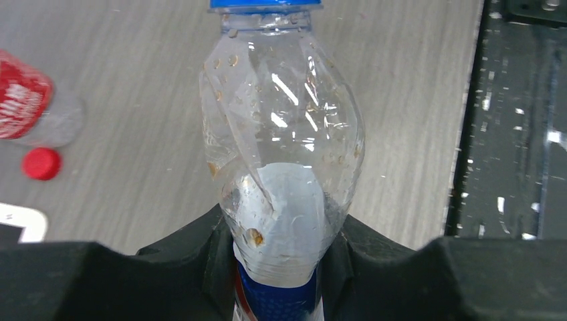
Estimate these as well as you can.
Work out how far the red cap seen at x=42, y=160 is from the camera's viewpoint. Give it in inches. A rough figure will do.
Roughly 11 inches from the viewpoint.
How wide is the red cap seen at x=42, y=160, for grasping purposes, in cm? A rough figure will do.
Looks like 3 centimeters.
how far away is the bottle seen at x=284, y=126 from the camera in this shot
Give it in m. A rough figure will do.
The bottle seen at x=284, y=126 sits about 0.08 meters away.
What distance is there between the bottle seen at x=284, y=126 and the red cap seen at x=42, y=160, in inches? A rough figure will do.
Estimated: 12 inches.
